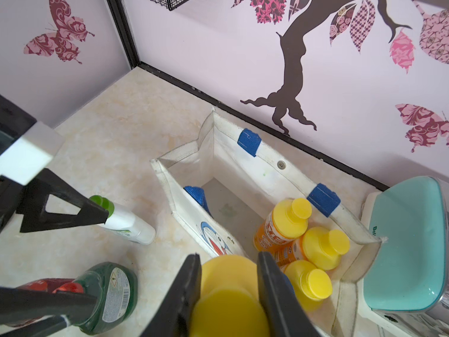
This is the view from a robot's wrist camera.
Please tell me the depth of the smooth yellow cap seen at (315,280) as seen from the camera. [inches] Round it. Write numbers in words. Nine inches.
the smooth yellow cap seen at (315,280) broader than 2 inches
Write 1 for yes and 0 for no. 0
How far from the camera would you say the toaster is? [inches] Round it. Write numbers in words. Eleven inches.
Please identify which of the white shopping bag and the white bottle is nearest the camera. The white bottle.
